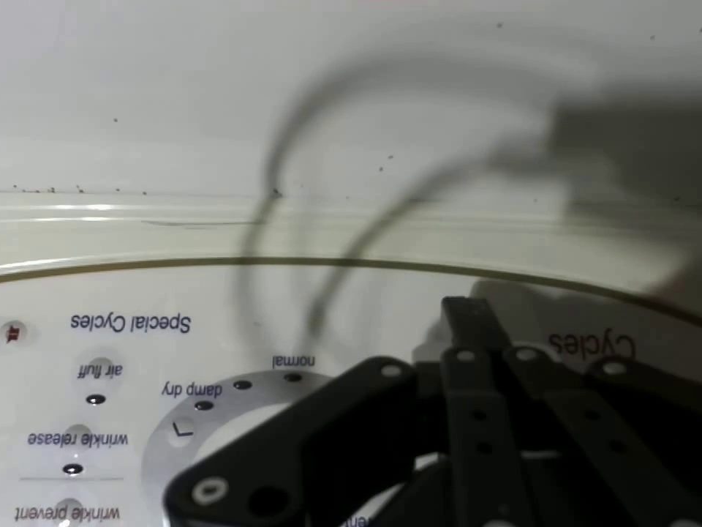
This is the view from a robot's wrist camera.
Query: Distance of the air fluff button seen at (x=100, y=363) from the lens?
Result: approx. 18.9cm
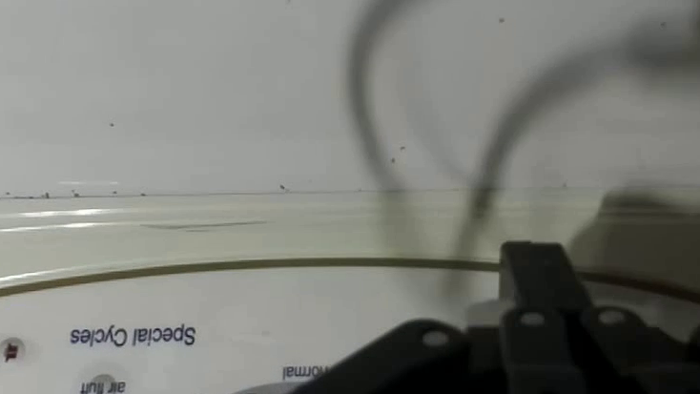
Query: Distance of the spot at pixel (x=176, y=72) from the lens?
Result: approx. 21.9cm
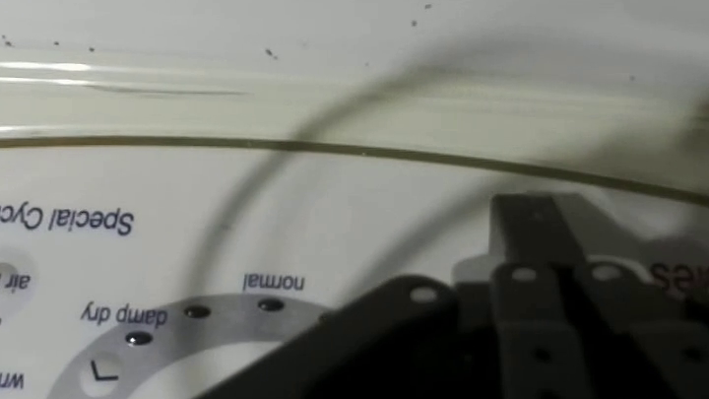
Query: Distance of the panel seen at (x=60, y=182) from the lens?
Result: approx. 18.9cm
